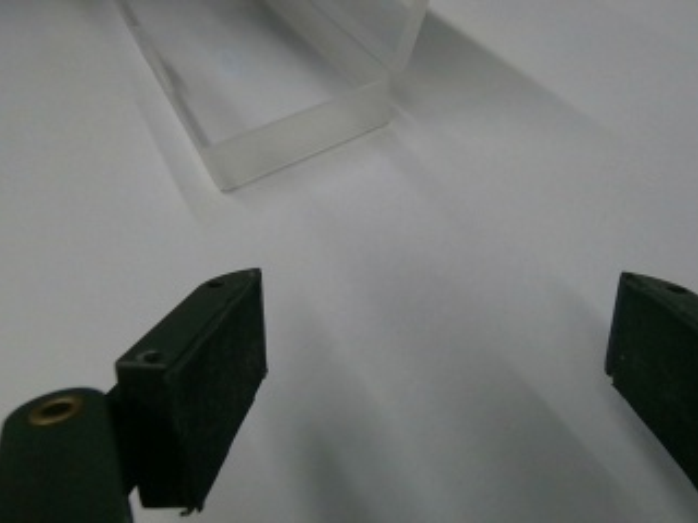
i need the depth for the spot at pixel x=511, y=25
(in inches) Return JSON. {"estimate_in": 8.3}
Report the depth value at the spot at pixel x=555, y=168. (in inches) Return JSON. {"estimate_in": 6.2}
Ranking the spot at pixel x=389, y=408 and the spot at pixel x=489, y=240 by distance from the camera, which comes out farther? Return JSON. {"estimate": "spot at pixel x=489, y=240"}
Give me the range from the camera to the spot at pixel x=273, y=430. (in inches) Return JSON. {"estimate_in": 4.6}
